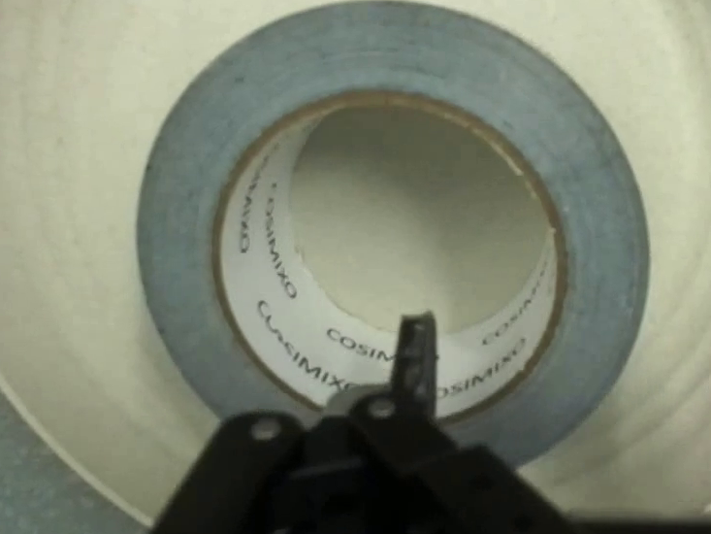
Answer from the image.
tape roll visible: yes
